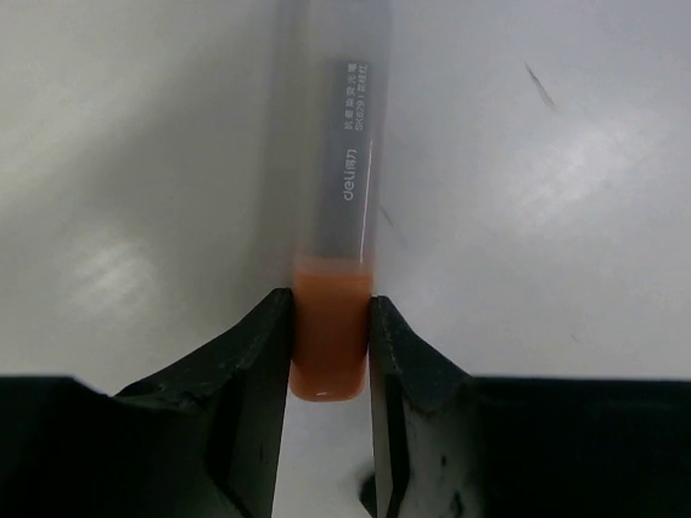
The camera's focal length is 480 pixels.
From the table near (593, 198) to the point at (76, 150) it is 164mm.
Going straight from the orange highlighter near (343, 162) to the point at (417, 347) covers 58mm.
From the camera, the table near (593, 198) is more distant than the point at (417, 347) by 66mm.
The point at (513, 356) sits 177mm from the camera.
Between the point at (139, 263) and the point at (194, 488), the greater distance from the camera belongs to the point at (139, 263).
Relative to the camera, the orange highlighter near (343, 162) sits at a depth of 133mm.
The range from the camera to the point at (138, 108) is 129mm.
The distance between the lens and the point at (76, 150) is 129mm.
